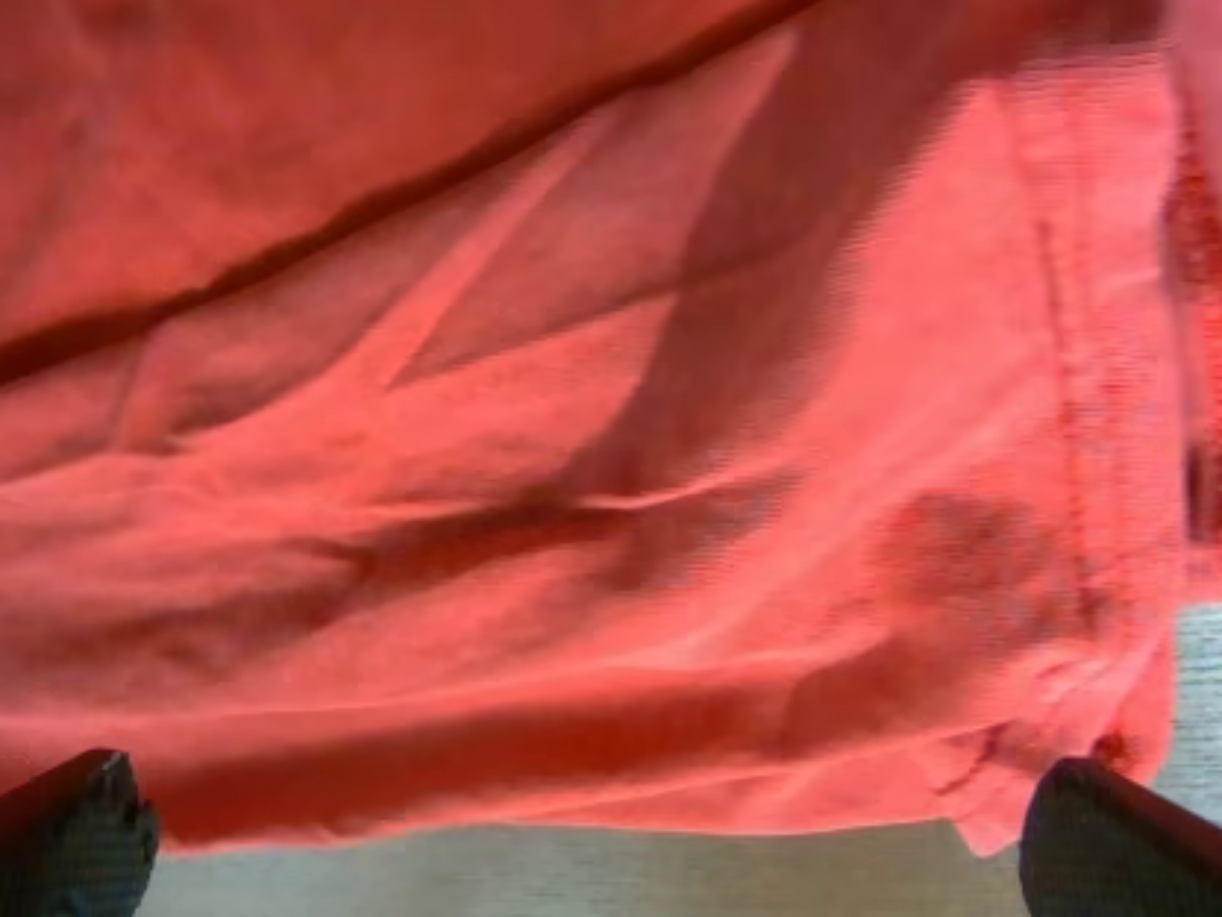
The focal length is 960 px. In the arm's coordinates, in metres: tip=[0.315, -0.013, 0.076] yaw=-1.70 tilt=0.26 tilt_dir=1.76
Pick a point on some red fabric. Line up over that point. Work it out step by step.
Red fabric: at (506, 374)
Spot straight below the gripper: (699, 448)
Offset right in the image: about -0.035 m
Offset up in the image: about 0.007 m
Image right, in the arm's axes = (cos(yaw), sin(yaw)) = (cos(-1.70), sin(-1.70)) = (-0.129, -0.992)
Image up, in the arm's axes = (-sin(yaw), cos(yaw)) = (0.992, -0.129)
Move = offset right * image right + offset up * image up = -0.035 * (-0.129, -0.992) + 0.007 * (0.992, -0.129) = (0.011, 0.034) m
New position = tip + move = (0.315, -0.013) + (0.011, 0.034) = (0.326, 0.021) m
Distance to move = sqrt(0.011^2 + 0.034^2) = 0.036 m
Lined up before moving (within 0.02 m)? 0.036 >= 0.02, so no
